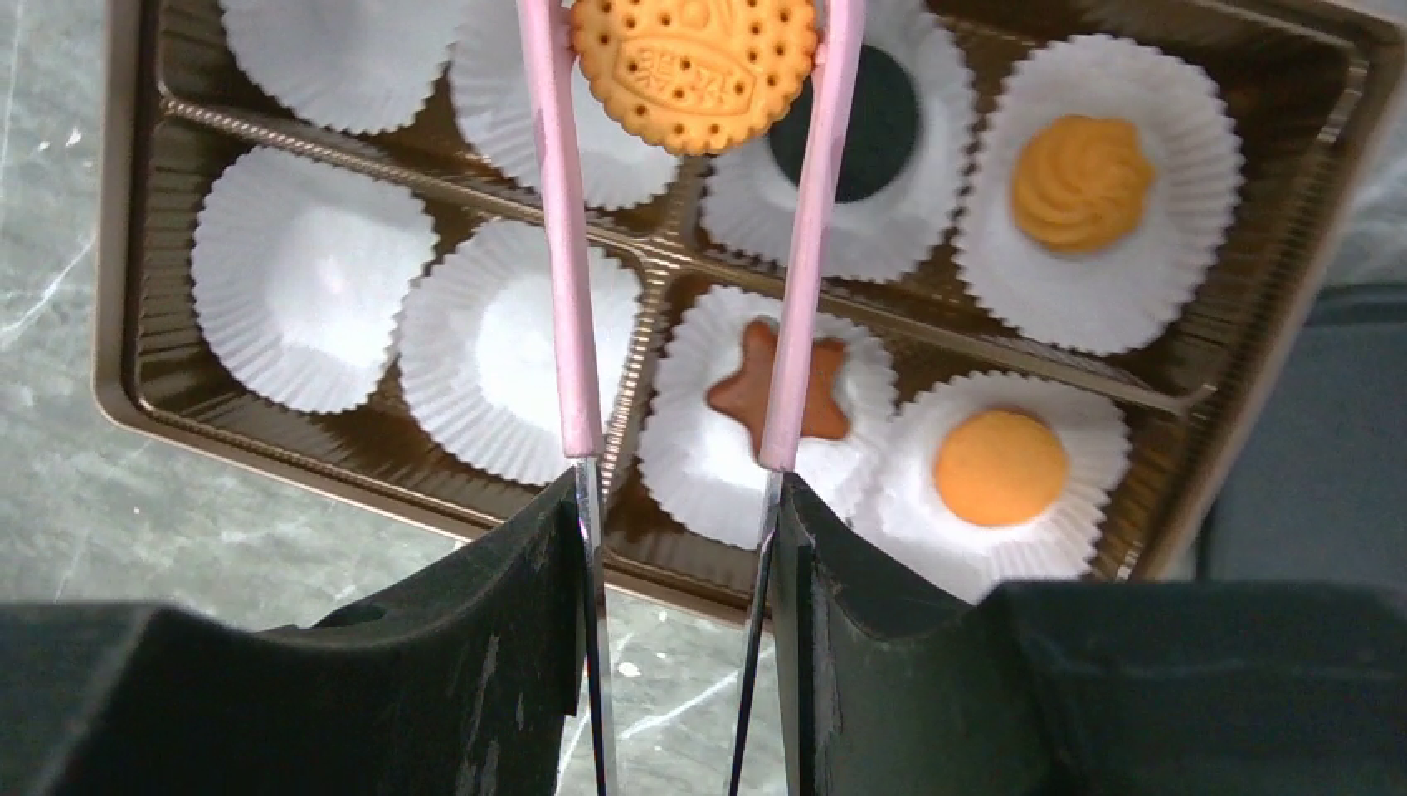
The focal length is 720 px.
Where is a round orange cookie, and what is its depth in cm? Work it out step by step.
Location: (1004, 460)
Opposite edges: (956, 514), (1045, 425)
Apparent size = sqrt((1045 - 956)**2 + (514 - 425)**2) = 126 px
True size ~ 4.2 cm
Depth = focal length * true size / apparent size = 720 * 4.2 / 126 = 24.0 cm
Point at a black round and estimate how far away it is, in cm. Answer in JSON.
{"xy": [881, 140], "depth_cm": 21.9}
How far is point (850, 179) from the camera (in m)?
0.22
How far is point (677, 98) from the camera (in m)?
0.14
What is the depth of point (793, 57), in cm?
13.3
